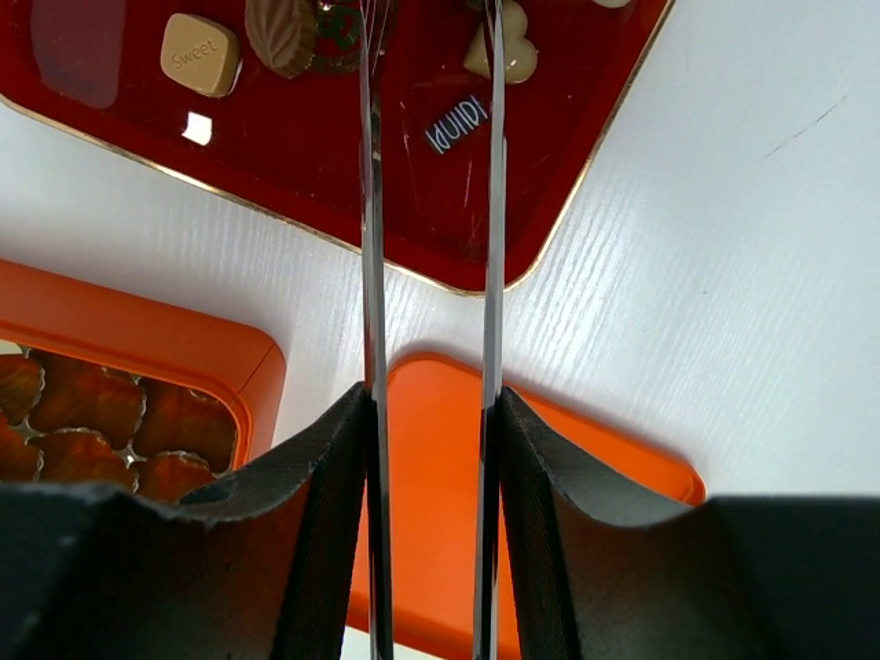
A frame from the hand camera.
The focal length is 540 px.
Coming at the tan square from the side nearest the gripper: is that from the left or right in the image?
right
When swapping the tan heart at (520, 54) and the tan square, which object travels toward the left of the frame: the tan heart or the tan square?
the tan heart
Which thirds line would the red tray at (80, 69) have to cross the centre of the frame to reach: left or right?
right
